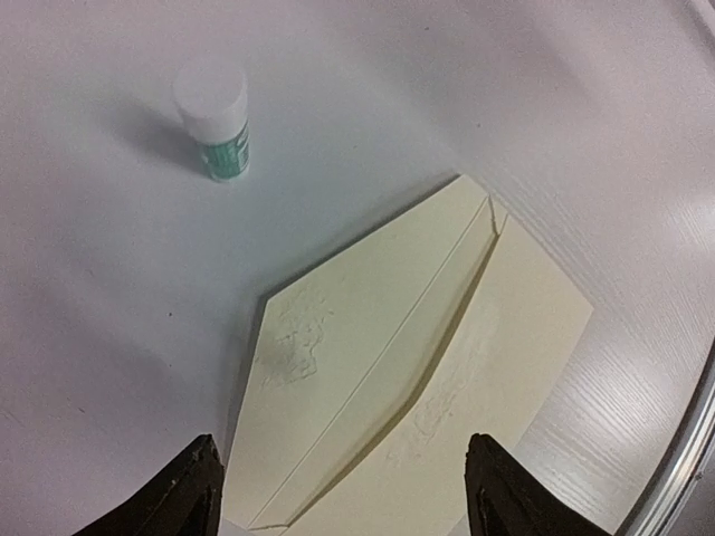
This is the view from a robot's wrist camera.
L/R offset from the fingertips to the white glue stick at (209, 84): left by 3.6 centimetres
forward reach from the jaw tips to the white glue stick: 3.7 centimetres
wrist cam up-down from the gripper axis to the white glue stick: up by 9.2 centimetres
